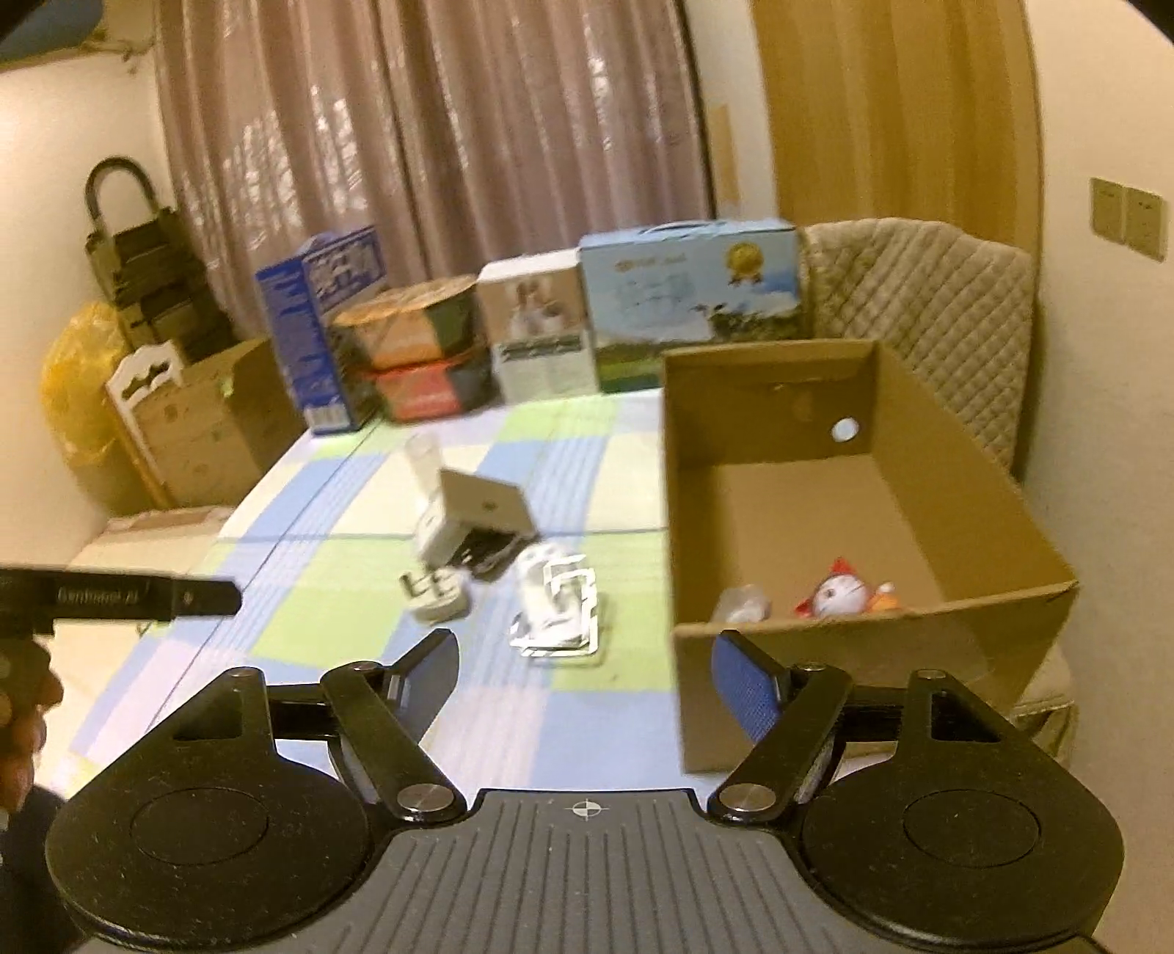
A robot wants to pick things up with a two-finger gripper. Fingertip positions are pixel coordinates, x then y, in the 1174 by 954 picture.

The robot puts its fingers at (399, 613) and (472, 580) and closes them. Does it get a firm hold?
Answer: Yes

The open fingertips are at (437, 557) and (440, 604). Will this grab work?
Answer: No

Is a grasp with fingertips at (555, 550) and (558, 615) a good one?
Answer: No

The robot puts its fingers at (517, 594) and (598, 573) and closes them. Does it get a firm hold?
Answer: Yes

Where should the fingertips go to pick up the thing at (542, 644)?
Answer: [[513, 606], [607, 582]]

